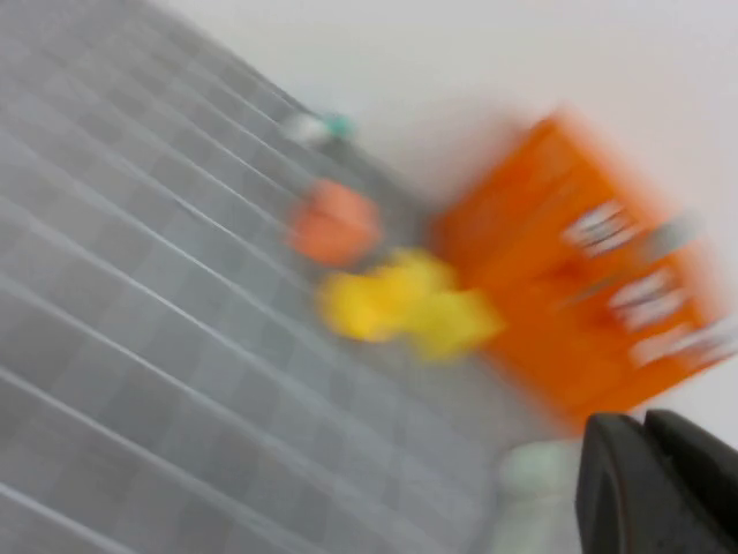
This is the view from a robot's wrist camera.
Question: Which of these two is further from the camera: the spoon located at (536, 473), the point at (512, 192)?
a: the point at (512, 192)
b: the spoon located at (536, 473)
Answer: a: the point at (512, 192)

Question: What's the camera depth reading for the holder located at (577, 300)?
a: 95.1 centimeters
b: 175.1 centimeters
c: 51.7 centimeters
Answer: c: 51.7 centimeters

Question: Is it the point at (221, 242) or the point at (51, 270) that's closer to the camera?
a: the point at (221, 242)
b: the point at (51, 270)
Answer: b: the point at (51, 270)

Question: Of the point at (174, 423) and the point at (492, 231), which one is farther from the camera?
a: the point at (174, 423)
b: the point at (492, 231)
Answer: b: the point at (492, 231)

